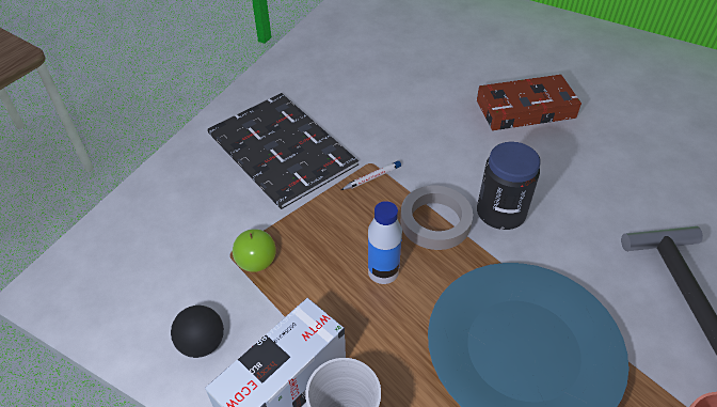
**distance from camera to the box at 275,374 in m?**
0.696 meters

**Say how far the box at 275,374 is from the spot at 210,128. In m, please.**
0.537 meters

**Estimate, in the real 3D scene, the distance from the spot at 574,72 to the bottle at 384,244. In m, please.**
0.632 meters

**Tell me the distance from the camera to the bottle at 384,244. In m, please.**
0.812 meters

